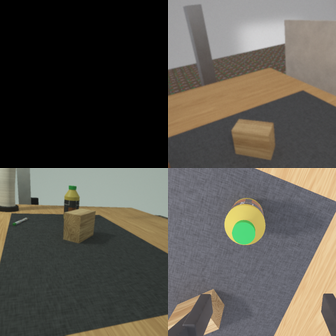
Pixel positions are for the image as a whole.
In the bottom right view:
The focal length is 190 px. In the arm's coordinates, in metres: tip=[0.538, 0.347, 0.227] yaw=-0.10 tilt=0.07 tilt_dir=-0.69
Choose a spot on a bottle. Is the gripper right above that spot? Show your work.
Bottle: pixel (245, 222)
Spot straight below the gripper: (259, 226)
Gap right in the image ≈ -0.020 m
Gap up in the image ≈ 0.038 m
Image right, in the arm's axes = (cos(yaw), sin(yaw)) = (cos(-0.10), sin(-0.10)) = (0.995, -0.100)
Image up, in the arm's axes = (-sin(yaw), cos(yaw)) = (0.100, 0.995)
Move = gap right × image right + gap up × image up = -0.020 × (0.995, -0.100) + 0.038 × (0.100, 0.995) = (-0.016, 0.040) m
New position = tip + move = (0.538, 0.347) + (-0.016, 0.040) = (0.522, 0.387) m
Length of the move = √((-0.016)² + 0.040²) = 0.043 m
Lined up (within 0.02 m)? 0.043 ≥ 0.02, so no
